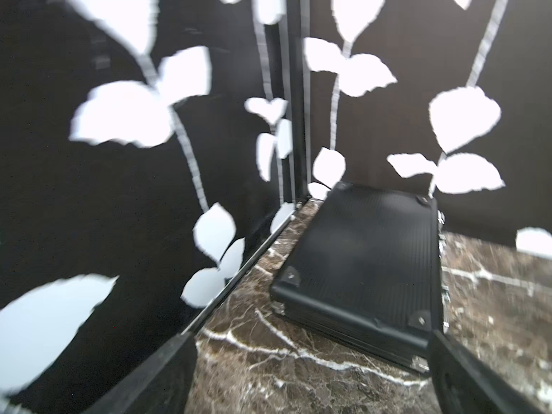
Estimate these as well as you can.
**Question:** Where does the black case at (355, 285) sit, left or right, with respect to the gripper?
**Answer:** right

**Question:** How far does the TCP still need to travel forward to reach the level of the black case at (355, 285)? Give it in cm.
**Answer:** 16.8

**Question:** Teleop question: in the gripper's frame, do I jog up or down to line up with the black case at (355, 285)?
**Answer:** down

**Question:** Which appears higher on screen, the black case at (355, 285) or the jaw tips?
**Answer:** the black case at (355, 285)

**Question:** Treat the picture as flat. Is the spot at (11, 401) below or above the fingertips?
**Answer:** below

